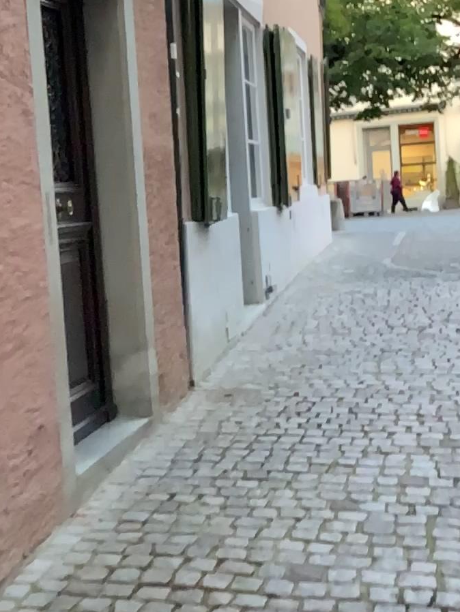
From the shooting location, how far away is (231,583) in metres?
3.21

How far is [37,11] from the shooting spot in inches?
155

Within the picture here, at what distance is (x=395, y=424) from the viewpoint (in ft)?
15.7

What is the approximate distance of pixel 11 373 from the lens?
134 inches

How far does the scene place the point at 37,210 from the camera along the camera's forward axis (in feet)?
12.2

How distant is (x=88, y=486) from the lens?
4.10 m

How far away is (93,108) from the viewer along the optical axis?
4738 mm

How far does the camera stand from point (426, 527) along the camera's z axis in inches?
141
